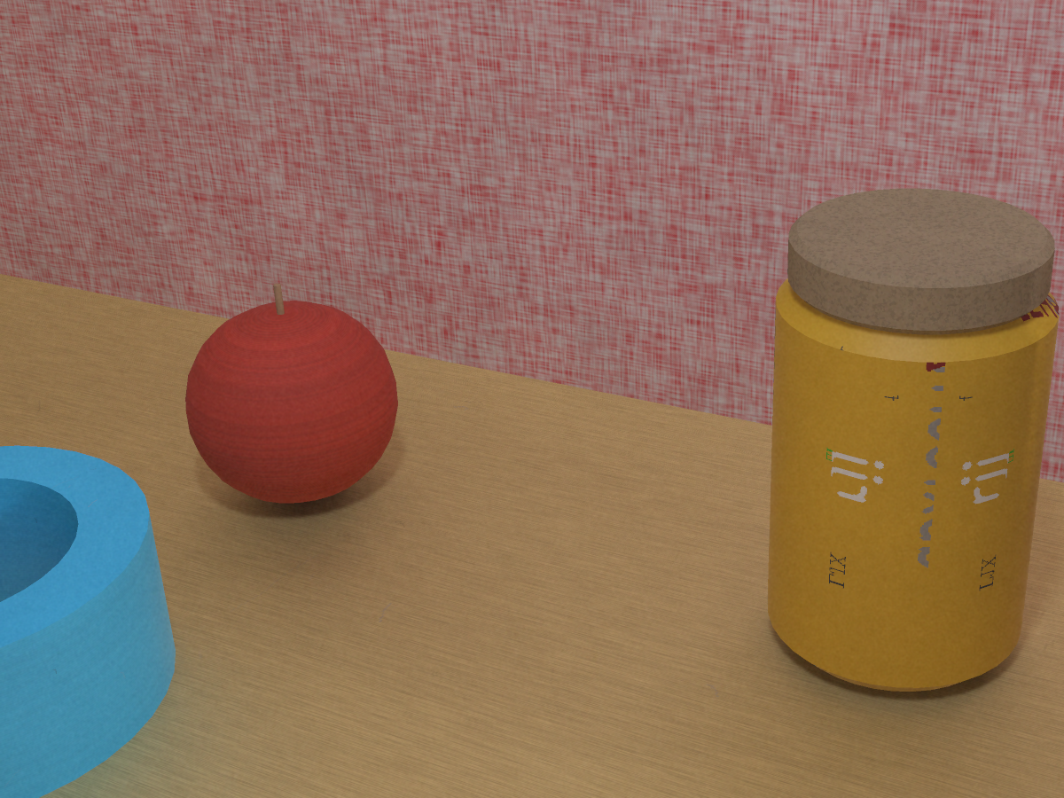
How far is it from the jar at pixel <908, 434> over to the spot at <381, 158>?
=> Roughly 47.0 cm.
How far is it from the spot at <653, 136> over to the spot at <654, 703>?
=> Roughly 35.9 cm.
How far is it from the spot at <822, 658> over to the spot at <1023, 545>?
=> Roughly 6.2 cm.
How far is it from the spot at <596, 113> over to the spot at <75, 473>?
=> Roughly 35.3 cm.
